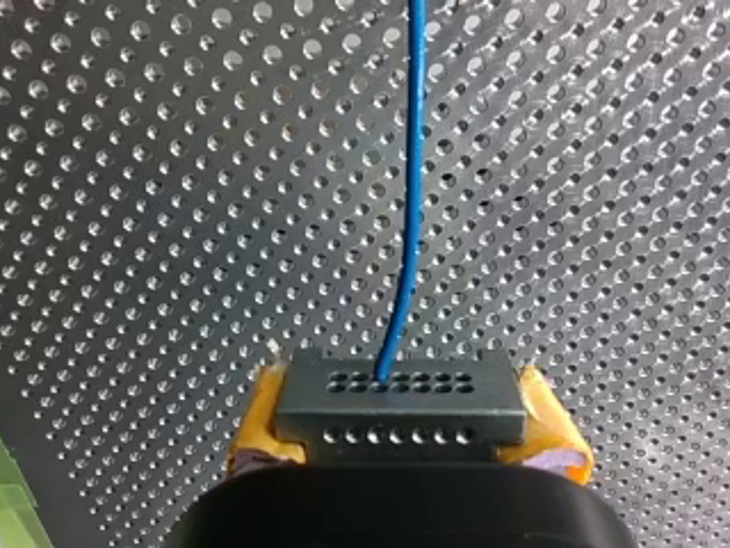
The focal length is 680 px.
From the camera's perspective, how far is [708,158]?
37.7 centimetres

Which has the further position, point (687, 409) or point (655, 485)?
point (655, 485)

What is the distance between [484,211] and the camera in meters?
0.394

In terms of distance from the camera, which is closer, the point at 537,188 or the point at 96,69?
the point at 96,69

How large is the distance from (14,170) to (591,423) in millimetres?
401

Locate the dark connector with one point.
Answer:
[402,400]

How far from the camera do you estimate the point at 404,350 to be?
1.471 ft

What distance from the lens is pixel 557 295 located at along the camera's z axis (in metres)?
0.426

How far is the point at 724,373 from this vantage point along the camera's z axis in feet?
1.510

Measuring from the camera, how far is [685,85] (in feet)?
1.167

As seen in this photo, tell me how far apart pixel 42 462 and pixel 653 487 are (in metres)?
0.456

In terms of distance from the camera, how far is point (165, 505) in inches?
20.73

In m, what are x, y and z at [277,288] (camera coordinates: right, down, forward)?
(-0.054, 0.009, 0.421)

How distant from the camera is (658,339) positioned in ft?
1.459

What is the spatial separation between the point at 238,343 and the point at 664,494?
13.80 inches

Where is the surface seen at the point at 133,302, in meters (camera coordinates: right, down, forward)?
(-0.141, 0.018, 0.426)

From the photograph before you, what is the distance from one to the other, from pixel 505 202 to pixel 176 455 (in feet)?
0.969

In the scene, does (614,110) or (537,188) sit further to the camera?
(537,188)
